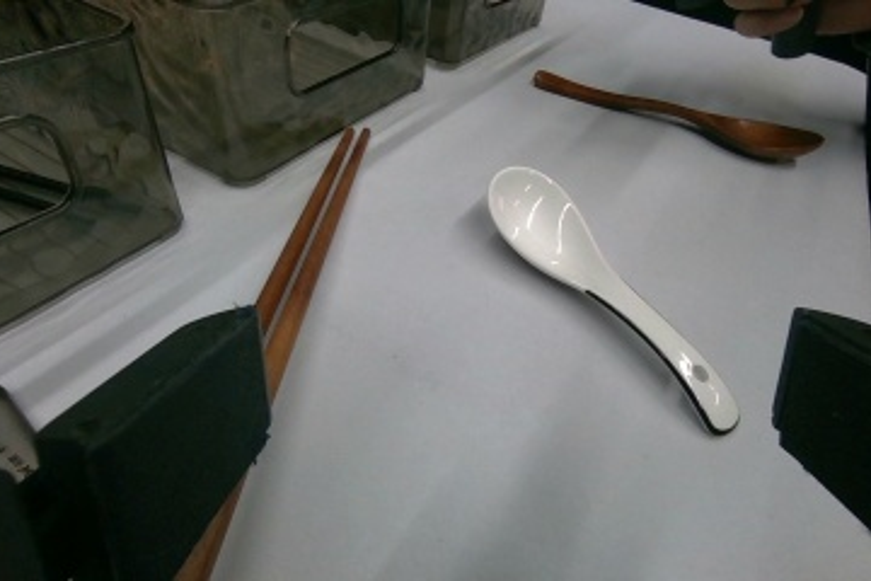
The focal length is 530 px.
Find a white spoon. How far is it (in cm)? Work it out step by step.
Position in the image: (540, 223)
Edge pixels: (495, 176), (737, 418)
Size in the image = sqrt((737 - 495)^2 + (418 - 176)^2) = 342 px
Actual size ≈ 13.2 cm
Depth = focal length * actual size / size in the image = 530 * 13.2 / 342 = 20.5 cm
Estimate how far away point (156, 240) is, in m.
0.199
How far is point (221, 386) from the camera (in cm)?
6.8
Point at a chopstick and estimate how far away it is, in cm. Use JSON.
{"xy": [279, 330], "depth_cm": 17.1}
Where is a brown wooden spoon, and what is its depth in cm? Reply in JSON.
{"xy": [770, 141], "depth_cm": 31.8}
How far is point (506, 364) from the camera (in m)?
0.187
